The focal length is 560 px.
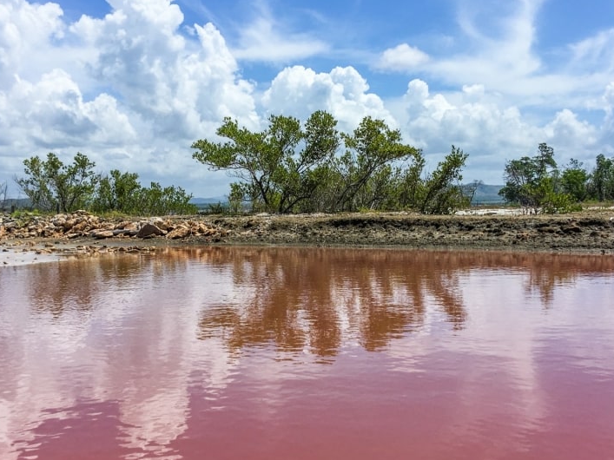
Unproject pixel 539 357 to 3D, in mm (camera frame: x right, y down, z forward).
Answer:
(3355, 1834, 8041)

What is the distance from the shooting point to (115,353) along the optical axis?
26.8 feet

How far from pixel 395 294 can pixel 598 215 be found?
61.8 feet

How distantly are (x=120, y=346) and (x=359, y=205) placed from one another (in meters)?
37.0

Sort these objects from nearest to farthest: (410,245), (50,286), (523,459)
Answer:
1. (523,459)
2. (50,286)
3. (410,245)

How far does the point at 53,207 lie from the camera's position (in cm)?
4811

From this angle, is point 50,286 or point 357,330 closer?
point 357,330

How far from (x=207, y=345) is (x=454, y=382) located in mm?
3776

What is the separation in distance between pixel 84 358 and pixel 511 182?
2975 inches

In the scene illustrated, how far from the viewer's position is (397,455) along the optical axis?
5.07 metres

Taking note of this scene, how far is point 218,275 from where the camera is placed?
17.1 m

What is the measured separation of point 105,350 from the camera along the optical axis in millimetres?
8371

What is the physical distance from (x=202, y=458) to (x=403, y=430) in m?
1.98

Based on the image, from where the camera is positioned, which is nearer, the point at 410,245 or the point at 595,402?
the point at 595,402

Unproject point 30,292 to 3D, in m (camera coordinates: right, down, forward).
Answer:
(-6.73, 1.53, 13.52)

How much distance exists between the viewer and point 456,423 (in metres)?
5.74

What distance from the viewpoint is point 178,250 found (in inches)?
1068

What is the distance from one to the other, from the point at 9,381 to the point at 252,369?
9.97ft

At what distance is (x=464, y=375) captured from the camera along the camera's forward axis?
720cm

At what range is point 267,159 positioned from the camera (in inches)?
1504

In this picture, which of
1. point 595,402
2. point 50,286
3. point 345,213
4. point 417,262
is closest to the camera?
point 595,402

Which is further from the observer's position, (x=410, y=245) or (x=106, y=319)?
(x=410, y=245)

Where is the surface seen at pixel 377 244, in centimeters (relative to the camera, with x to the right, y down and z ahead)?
(353, 72, 2799)
